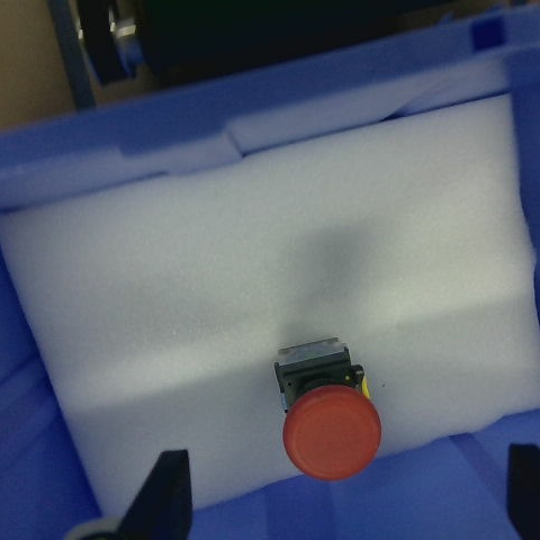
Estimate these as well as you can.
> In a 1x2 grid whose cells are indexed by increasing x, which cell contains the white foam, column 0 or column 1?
Column 1.
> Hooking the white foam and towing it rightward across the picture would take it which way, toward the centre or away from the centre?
Away from the centre.
